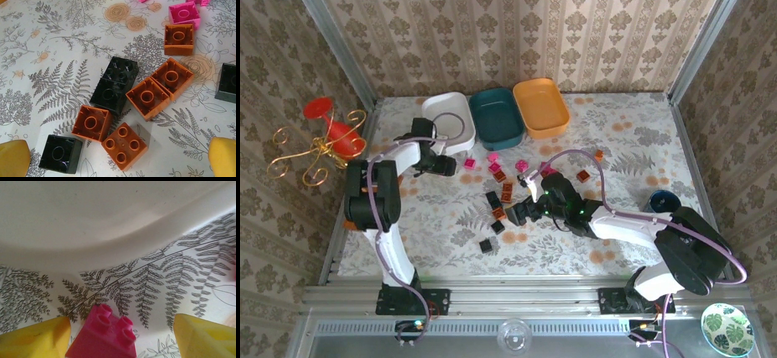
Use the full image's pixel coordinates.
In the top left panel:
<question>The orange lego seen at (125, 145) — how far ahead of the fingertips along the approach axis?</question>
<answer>5.9 cm</answer>
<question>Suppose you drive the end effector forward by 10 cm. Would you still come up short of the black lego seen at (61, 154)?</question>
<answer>nope</answer>
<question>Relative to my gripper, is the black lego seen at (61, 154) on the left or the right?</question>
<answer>left</answer>
